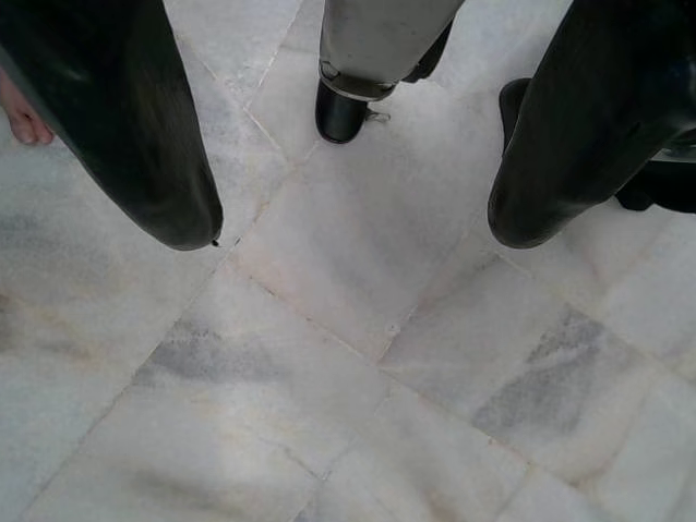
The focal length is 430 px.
How far off is pixel (518, 374) from whoever took this picture?
A. 44.1 in
B. 26.2 in
C. 15.6 in
B

Range to pixel (283, 118)?
A. 42.8 in
B. 23.6 in
B

How far away from the viewer does pixel (271, 459) sit?
A. 16.9 in
B. 24.6 in
C. 11.5 in
B

Could you estimate how far pixel (301, 62) is from the camera?
A. 23.4 in
B. 14.1 in
C. 38.8 in
D. 8.5 in
A

Give the depth of pixel (379, 423) relative to the camera.
A. 110.1 in
B. 25.3 in
C. 52.8 in
D. 12.1 in
B

How much is the distance from pixel (271, 459) to pixel (490, 412)?
A. 13.3 in
B. 6.6 in
A

How far apart are pixel (301, 62) and pixel (283, 118) in real space, point to point?
A. 7.6 in
B. 4.9 in
C. 3.1 in
D. 2.0 in
C

Is pixel (490, 412) more distant from the camera than 11 in?
A. Yes
B. No
A

